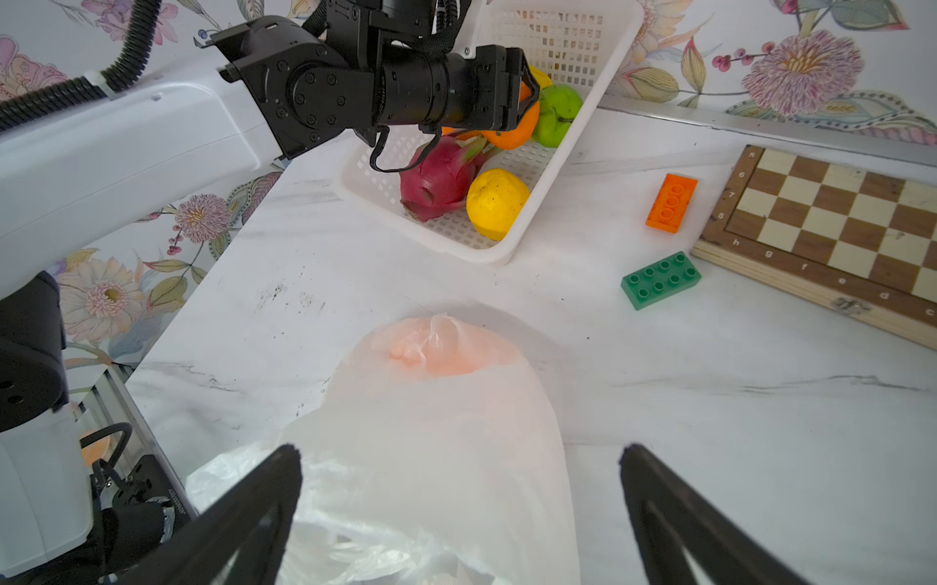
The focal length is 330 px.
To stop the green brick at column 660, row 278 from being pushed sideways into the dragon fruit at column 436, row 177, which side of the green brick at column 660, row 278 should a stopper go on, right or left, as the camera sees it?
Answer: left
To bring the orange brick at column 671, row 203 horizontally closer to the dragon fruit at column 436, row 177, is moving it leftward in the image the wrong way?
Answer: no
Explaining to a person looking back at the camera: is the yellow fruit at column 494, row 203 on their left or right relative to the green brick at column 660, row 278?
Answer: right
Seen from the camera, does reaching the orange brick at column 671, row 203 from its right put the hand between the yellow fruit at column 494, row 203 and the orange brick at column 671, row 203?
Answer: no
